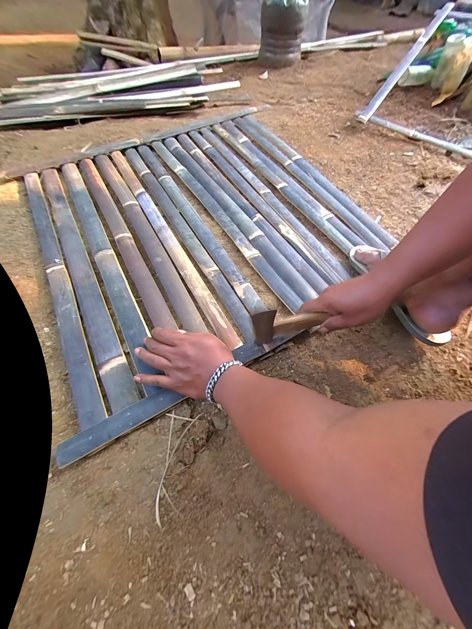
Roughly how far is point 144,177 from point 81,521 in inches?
31.34

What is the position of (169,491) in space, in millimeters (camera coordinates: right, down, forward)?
(-92, 243, 310)

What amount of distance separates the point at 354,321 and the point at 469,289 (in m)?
0.198

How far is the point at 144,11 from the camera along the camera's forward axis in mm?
1250

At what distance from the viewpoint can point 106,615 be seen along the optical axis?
0.836 feet

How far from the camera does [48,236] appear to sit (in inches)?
21.55

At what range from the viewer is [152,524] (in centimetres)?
29.3

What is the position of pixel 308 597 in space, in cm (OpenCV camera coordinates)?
(8.6, 33.5, 26.6)

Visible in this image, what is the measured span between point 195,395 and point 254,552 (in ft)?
0.674

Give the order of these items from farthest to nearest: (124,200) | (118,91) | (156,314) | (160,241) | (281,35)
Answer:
(281,35) > (118,91) > (124,200) > (160,241) > (156,314)

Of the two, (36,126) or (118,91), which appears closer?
(36,126)

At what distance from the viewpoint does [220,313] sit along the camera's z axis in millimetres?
456

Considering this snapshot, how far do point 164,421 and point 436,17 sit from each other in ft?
6.358

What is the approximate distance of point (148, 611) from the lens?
25.9 cm

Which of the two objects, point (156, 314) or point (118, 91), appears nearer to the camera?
point (156, 314)

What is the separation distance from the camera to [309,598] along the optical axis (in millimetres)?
266

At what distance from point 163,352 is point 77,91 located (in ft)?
4.606

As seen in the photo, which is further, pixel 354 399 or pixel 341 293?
pixel 354 399

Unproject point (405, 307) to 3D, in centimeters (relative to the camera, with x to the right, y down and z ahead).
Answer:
(31.4, -1.3, 41.6)

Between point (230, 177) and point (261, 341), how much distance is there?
0.560 meters

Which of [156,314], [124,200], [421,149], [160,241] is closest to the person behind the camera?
[156,314]

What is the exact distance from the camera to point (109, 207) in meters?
0.606

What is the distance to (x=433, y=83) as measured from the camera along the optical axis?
104.2cm
